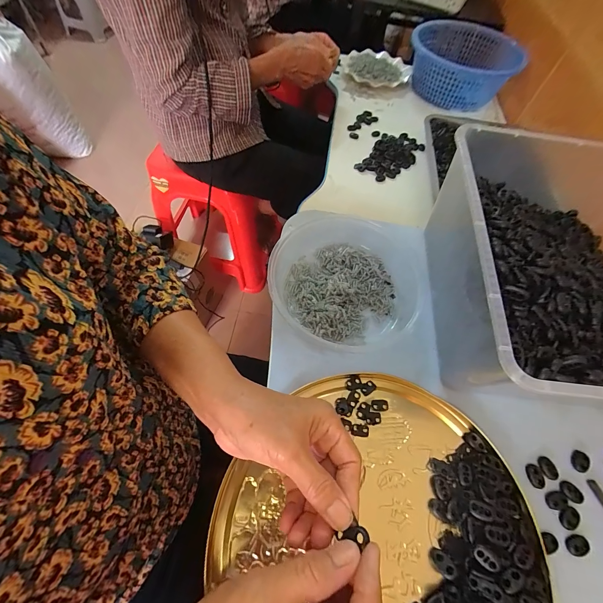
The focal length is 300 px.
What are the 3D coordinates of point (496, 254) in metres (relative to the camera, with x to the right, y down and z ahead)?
(0.174, -0.042, 0.263)

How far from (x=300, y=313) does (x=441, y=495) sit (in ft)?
0.777

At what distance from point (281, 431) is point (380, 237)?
0.318 meters

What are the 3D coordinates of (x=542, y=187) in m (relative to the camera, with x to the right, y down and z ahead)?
(0.350, -0.166, 0.430)

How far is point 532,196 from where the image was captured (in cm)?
44.5

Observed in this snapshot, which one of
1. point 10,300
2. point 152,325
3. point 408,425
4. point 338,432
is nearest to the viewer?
point 10,300

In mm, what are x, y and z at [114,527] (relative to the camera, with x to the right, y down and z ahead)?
(-162, 197, 257)

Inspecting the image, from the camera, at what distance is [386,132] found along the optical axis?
69.3cm

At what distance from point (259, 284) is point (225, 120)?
24.87 inches

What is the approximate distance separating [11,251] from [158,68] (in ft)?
1.841

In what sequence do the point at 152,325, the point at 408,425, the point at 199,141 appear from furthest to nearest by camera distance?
the point at 199,141 > the point at 408,425 > the point at 152,325

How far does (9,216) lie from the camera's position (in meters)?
0.172

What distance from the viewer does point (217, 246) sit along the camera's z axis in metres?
1.396

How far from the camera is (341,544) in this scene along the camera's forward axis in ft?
0.633

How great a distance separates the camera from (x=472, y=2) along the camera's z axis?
34.52 inches

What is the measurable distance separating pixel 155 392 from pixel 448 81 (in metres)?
0.883

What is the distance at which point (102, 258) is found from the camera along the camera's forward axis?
26.8 cm

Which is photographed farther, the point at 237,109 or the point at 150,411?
the point at 237,109

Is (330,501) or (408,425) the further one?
(408,425)

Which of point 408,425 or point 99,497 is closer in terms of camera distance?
point 99,497

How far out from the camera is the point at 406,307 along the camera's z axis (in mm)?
384

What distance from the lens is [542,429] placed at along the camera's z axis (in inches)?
12.91

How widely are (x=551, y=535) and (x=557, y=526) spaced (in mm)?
11
